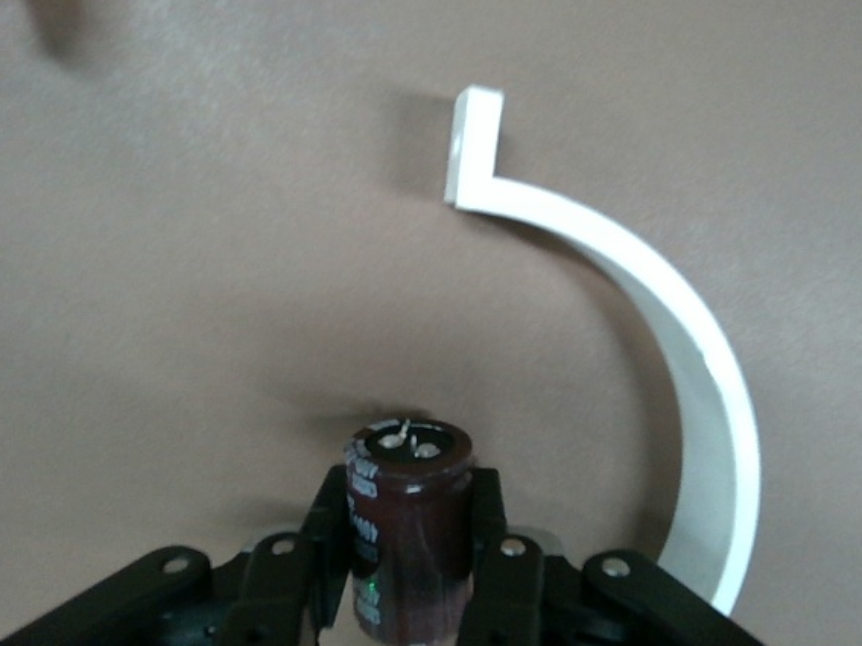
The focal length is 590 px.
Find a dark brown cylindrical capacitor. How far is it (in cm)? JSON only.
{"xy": [408, 464], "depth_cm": 12.5}
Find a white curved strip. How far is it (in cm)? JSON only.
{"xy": [709, 544], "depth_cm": 15.6}
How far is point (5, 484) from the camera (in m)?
0.143
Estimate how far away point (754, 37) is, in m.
0.154
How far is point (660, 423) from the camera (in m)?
0.166
